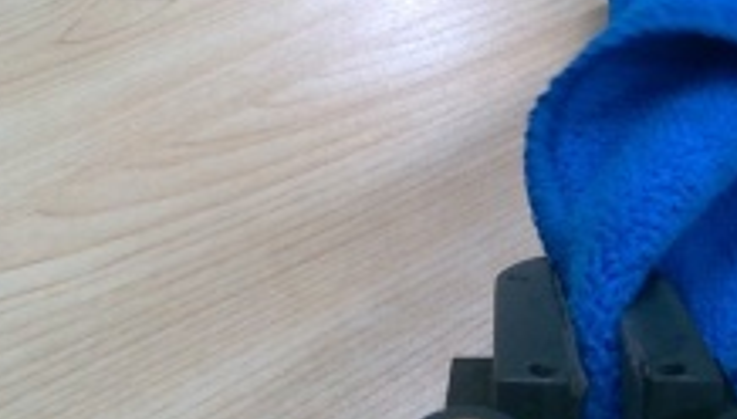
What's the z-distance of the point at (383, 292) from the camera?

15.1 centimeters

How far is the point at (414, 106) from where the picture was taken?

18.3 centimeters

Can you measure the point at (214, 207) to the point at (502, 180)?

6.4 centimeters

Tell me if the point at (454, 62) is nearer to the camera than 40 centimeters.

yes

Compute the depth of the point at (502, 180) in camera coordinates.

16.6 centimeters

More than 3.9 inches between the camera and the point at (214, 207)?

yes

